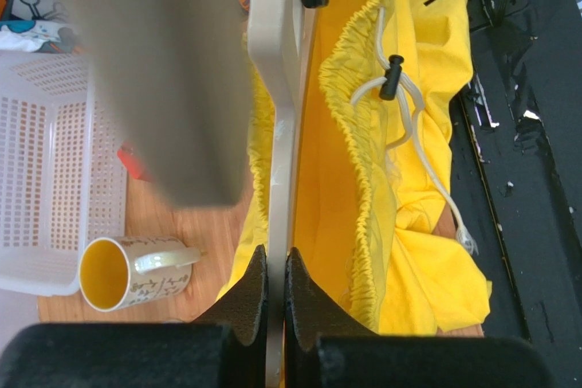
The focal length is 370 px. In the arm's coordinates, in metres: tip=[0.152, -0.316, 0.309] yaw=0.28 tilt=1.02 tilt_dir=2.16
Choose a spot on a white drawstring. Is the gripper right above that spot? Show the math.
White drawstring: pixel (465, 241)
Where the gripper would land: (398, 245)
Error right in the image ≈ 0.068 m
Error up in the image ≈ 0.004 m
Image right, in the arm's axes = (cos(yaw), sin(yaw)) = (cos(0.28), sin(0.28)) = (0.961, 0.276)
Image up, in the arm's axes = (-sin(yaw), cos(yaw)) = (-0.276, 0.961)
Move = error right · image right + error up · image up = 0.068 · (0.961, 0.276) + 0.004 · (-0.276, 0.961) = (0.064, 0.023) m
Target = tip + move = (0.152, -0.316) + (0.064, 0.023) = (0.216, -0.293) m
Length of the move = √(0.064² + 0.023²) = 0.068 m
Lined up (within 0.02 m)? 0.068 ≥ 0.02, so no
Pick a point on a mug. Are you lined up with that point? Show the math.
Mug: pixel (134, 270)
Where the gripper would land: (398, 245)
Error right in the image ≈ -0.275 m
Error up in the image ≈ -0.031 m
Image right, in the arm's axes = (cos(yaw), sin(yaw)) = (cos(0.28), sin(0.28)) = (0.961, 0.276)
Image up, in the arm's axes = (-sin(yaw), cos(yaw)) = (-0.276, 0.961)
Move = error right · image right + error up · image up = -0.275 · (0.961, 0.276) + (-0.031) · (-0.276, 0.961) = (-0.256, -0.106) m
Target = tip + move = (0.152, -0.316) + (-0.256, -0.106) = (-0.104, -0.422) m
Length of the move = √((-0.256)² + (-0.106)²) = 0.277 m
Lined up (within 0.02 m)? 0.277 ≥ 0.02, so no
